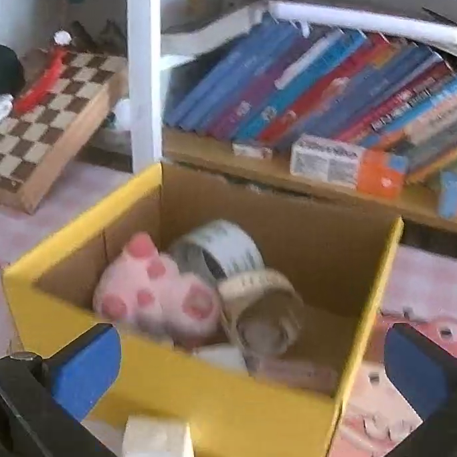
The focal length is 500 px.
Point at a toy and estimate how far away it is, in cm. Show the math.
Position in the image: (141, 290)
Edges: (110, 264), (208, 342)
Apparent size = √((208 - 110)² + (342 - 264)²) = 125 px
True size ≈ 10.5 cm
Depth = focal length × true size / apparent size = 500 × 10.5 / 125 = 42.0 cm
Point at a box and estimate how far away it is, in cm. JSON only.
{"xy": [334, 251], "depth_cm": 44.0}
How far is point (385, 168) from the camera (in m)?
0.60
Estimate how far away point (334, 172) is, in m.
0.62
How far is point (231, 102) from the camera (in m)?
0.70
